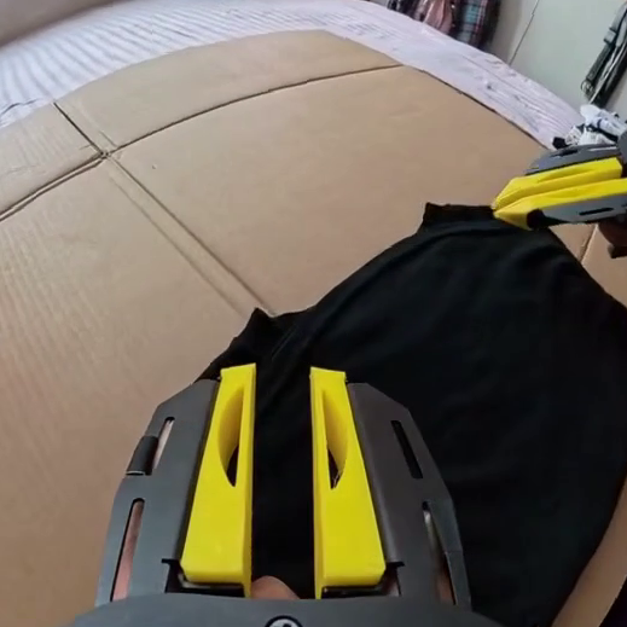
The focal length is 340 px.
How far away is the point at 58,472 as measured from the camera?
0.26m

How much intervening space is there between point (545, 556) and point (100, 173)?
856 mm

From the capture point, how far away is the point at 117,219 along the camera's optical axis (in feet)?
1.47

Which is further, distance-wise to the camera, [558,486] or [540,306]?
[540,306]

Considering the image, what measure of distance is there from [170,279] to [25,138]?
2.020 feet

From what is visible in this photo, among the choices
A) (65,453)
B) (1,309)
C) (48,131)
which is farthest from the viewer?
(48,131)

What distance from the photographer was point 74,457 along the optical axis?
0.27m

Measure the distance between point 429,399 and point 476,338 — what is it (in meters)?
0.12

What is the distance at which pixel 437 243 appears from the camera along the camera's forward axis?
49.1 cm

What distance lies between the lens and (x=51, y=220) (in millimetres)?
433

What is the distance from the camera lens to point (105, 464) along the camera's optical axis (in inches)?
10.96

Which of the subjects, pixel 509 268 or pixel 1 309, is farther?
pixel 509 268

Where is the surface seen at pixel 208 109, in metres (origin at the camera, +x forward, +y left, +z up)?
(0.646, 0.209, 0.447)

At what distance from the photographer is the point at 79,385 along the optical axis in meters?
0.31

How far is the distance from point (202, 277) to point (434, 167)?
517 millimetres

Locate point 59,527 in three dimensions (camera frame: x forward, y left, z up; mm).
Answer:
(231, 255, -208)

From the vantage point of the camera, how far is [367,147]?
0.64 m

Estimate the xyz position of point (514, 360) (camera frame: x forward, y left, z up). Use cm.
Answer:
(40.9, -26.7, -5.3)

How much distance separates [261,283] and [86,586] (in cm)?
40.0

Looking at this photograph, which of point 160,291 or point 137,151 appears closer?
point 160,291

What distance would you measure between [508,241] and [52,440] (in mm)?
700

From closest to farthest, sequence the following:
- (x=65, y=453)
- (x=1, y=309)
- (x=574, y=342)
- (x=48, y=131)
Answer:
(x=65, y=453), (x=1, y=309), (x=574, y=342), (x=48, y=131)

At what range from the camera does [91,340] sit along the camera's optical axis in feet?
1.13
